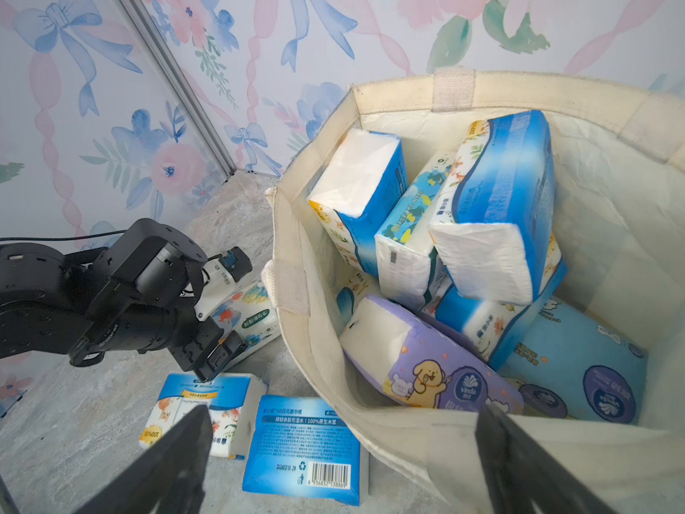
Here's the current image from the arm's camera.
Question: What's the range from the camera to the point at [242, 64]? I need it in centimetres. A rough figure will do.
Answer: 59 cm

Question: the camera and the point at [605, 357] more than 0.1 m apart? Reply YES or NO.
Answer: YES

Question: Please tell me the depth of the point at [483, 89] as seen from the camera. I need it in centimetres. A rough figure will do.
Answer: 27 cm

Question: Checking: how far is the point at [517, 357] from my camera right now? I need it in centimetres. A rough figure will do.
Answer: 28 cm

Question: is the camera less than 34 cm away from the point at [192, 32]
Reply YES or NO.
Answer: NO

